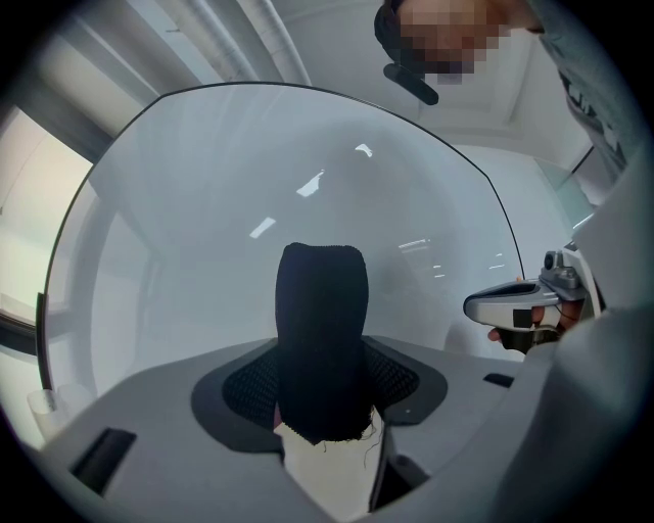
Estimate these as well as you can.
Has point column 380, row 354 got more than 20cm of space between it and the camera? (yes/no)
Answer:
No.
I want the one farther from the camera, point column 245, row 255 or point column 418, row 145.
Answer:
Point column 418, row 145.
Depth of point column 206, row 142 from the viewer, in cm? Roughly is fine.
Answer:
16cm.
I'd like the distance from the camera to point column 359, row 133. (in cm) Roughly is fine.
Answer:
22cm.
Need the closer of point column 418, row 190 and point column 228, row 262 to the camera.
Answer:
Point column 228, row 262.
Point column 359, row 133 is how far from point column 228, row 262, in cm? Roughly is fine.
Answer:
29cm.
